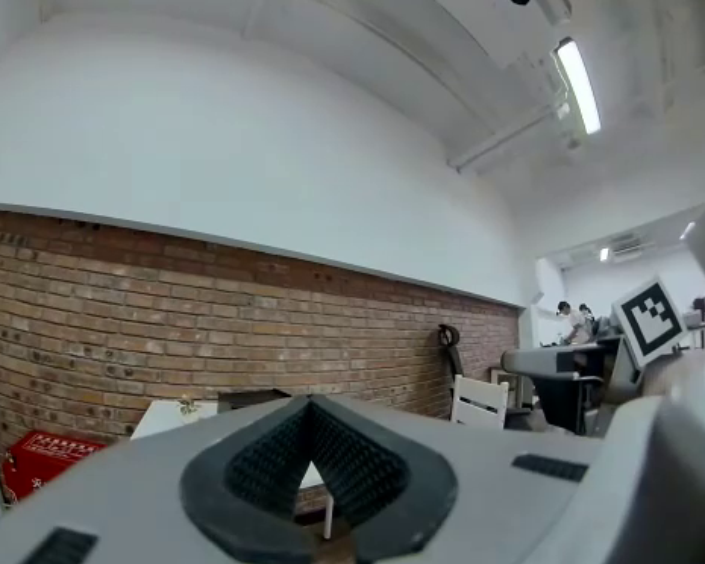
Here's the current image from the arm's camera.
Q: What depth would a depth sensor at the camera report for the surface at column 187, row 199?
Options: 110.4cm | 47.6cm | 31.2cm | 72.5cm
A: 72.5cm
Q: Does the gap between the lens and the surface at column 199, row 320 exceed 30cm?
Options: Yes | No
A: Yes
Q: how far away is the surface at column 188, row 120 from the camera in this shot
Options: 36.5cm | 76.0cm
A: 76.0cm
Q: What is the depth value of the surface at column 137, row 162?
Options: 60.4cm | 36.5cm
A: 60.4cm
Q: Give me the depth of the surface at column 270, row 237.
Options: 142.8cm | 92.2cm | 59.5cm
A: 92.2cm
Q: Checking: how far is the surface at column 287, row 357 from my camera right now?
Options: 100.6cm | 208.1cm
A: 100.6cm
